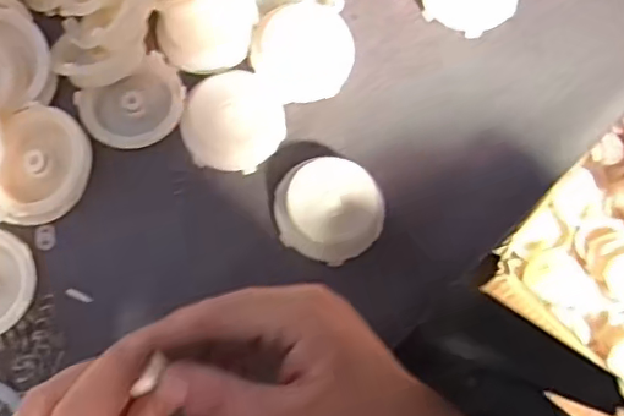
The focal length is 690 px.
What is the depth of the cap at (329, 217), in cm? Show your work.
Endpoints: (273, 210), (385, 210)
Real size ~ 5.7 cm
Size in the image = 385 - 273 = 112 px
Depth = focal length * real size / size in the image = 690 * 5.7 / 112 = 35.1 cm
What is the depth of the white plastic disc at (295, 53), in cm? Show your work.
Endpoints: (249, 54), (355, 54)
Real size ~ 5.8 cm
Size in the image = 355 - 249 = 106 px
Depth = focal length * real size / size in the image = 690 * 5.8 / 106 = 37.8 cm
